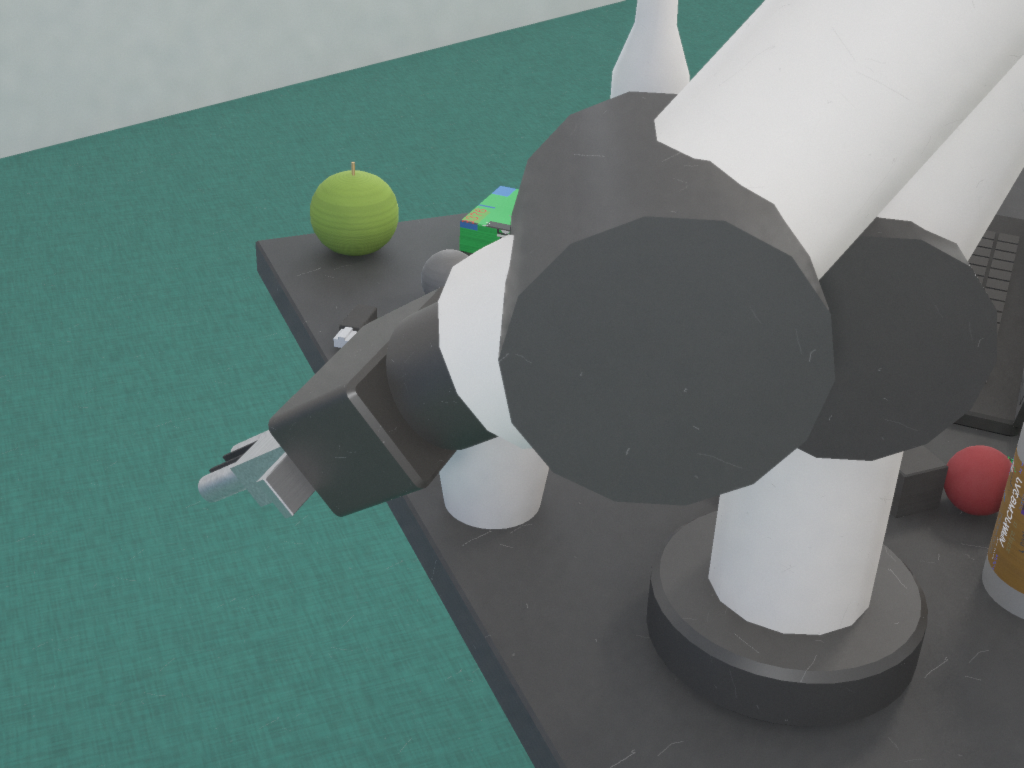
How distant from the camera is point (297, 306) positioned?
3.208 ft

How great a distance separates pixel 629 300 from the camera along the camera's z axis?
40.3 centimetres

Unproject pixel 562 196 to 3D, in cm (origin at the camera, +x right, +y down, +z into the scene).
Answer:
(1.6, -6.1, 43.2)

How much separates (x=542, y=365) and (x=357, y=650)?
1605 millimetres

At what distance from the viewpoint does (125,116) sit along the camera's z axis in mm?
3753

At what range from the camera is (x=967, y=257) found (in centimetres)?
54.8

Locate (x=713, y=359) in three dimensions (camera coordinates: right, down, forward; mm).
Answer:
(62, -8, 413)

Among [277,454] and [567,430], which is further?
[277,454]

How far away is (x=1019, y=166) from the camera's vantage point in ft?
1.727

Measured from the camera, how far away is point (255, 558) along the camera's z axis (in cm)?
212.8

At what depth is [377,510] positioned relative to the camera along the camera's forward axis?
7.381 feet

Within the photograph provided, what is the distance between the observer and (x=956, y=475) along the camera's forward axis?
0.767 metres

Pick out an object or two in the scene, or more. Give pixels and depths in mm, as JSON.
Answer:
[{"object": "plug", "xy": [354, 323], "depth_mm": 933}]

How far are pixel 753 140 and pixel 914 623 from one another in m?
0.313

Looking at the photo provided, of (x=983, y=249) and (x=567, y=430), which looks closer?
(x=567, y=430)

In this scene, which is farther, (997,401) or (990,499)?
(997,401)

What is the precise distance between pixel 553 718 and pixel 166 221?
9.144 ft

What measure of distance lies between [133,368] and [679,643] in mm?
2152
